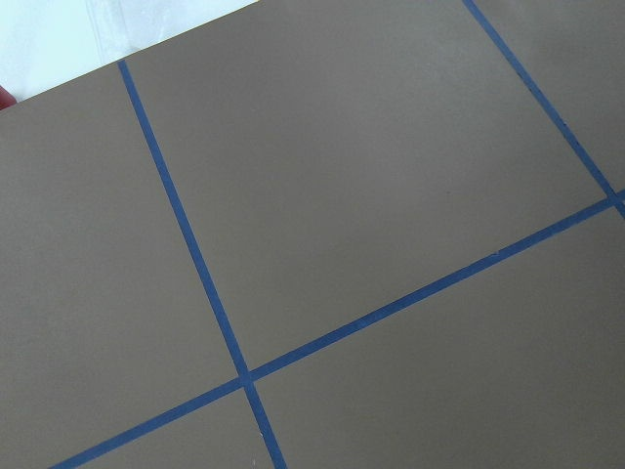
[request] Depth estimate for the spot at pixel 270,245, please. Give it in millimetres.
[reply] 461
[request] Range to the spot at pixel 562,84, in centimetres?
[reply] 49.4
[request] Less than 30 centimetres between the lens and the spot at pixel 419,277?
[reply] no
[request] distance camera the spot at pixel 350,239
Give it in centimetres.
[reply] 45.7
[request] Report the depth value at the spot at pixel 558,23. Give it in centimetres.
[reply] 51.9
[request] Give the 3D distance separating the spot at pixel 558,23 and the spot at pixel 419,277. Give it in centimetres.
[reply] 34.3
